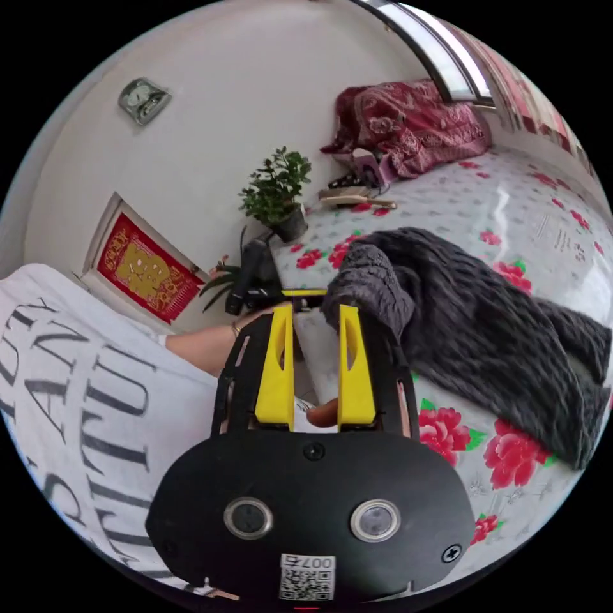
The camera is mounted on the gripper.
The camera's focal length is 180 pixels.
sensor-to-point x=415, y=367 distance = 32 cm
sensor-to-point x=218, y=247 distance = 110 cm
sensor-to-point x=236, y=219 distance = 103 cm
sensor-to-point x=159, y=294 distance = 113 cm
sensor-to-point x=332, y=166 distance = 98 cm
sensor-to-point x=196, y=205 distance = 90 cm
